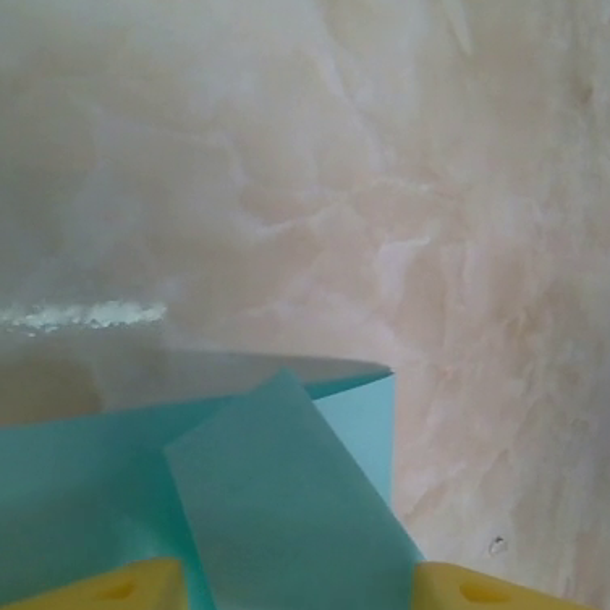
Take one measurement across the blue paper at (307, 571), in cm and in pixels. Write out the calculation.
True size ~ 3.1 cm
Edge pixels: (216, 603), (409, 537)
Apparent size = sqrt((409 - 216)**2 + (603 - 537)**2) = 204 px
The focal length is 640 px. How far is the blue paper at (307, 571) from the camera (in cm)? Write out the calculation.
Depth = focal length * true size / apparent size = 640 * 3.1 / 204 = 9.7 cm
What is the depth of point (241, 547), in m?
0.096
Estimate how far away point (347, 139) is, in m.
0.127
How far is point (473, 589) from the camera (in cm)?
8.0
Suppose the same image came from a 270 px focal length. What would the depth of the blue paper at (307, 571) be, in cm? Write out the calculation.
Depth = focal length * true size / apparent size = 270 * 3.1 / 204 = 4.1 cm
